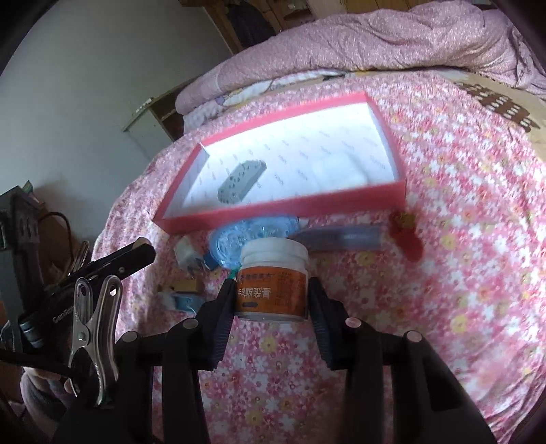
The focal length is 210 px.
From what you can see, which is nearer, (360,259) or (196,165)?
(360,259)

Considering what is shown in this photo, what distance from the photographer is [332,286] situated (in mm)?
142

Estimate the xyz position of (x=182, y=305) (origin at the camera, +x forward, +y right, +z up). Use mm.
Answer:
(179, -88, -72)

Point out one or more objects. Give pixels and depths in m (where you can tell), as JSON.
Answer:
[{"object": "orange label", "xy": [272, 283], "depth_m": 0.101}, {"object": "white plug", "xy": [186, 253], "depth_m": 0.192}, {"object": "red clip", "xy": [405, 234], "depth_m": 0.131}, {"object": "grey pen-like case", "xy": [341, 237], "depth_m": 0.152}, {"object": "blue tape dispenser", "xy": [245, 236]}]

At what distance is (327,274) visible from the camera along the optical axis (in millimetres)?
148

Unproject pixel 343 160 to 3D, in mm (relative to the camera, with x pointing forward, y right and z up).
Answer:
(174, 62, 62)

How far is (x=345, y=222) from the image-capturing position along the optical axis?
16.5 cm

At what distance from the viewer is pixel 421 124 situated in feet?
0.554

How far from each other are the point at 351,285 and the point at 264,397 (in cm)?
10.2

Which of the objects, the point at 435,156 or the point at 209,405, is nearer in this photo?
the point at 209,405

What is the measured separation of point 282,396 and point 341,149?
236 mm

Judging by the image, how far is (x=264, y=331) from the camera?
145 millimetres

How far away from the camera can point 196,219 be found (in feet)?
0.696

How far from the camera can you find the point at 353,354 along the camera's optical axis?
6.2 centimetres

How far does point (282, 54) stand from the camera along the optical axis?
0.530 meters

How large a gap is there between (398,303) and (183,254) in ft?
0.622

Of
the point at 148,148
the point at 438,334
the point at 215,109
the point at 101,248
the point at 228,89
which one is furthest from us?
the point at 148,148

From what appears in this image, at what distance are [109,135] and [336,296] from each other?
69.83 inches
